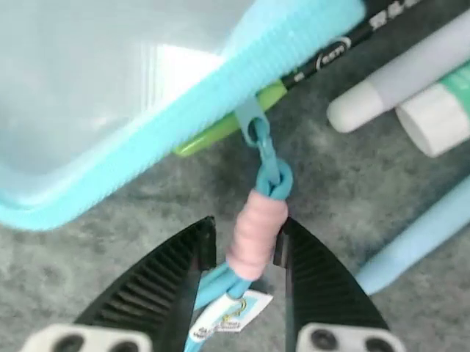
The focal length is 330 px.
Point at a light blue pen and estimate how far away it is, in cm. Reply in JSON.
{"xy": [418, 243], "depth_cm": 12.5}
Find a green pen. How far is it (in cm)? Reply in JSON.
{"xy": [219, 131], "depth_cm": 11.1}
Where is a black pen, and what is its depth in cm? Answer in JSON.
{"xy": [331, 55], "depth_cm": 10.0}
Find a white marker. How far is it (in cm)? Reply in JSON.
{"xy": [411, 81], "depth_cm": 10.1}
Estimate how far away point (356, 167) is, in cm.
11.9
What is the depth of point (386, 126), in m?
0.113
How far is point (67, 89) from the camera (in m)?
0.111
